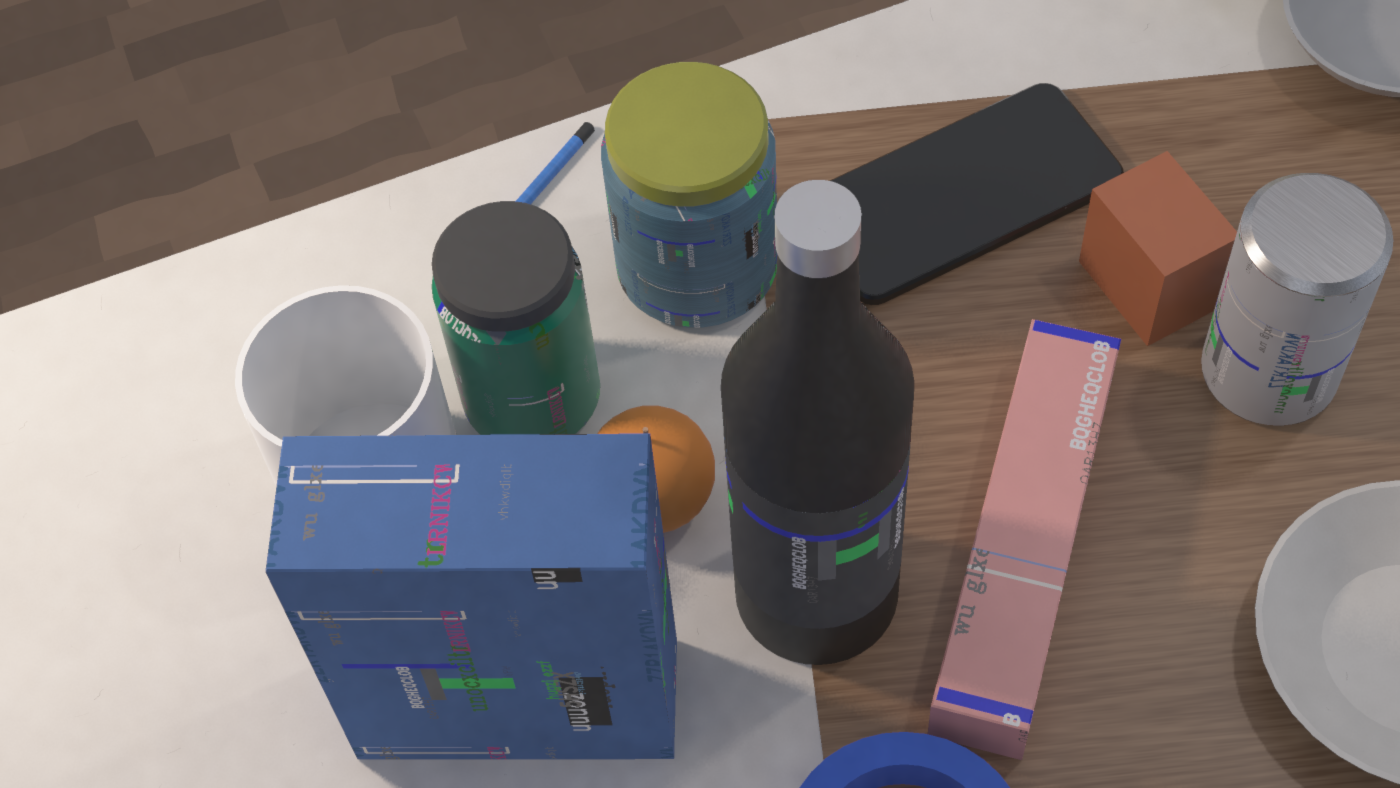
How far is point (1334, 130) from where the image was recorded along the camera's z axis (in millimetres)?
1137

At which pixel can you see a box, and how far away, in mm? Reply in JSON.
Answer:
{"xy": [481, 592], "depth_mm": 830}

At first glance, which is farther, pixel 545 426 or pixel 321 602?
pixel 545 426

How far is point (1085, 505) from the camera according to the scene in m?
1.032

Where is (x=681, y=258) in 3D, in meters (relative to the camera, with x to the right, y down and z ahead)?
(-0.009, -0.064, 1.033)

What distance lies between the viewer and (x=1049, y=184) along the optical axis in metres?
1.117

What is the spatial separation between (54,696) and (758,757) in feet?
1.069

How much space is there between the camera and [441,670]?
0.895m

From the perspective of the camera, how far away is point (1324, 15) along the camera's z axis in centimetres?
116.8

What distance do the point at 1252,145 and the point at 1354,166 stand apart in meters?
0.052

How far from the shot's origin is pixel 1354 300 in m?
0.955

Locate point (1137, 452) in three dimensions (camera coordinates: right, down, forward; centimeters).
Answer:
(20.9, 2.8, 104.5)

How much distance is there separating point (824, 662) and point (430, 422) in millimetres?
209

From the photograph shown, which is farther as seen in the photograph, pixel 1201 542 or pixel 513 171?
pixel 513 171

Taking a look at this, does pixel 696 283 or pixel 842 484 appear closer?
pixel 842 484

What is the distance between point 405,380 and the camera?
1.047 metres

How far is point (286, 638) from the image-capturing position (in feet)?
3.333

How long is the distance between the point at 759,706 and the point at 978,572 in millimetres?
116
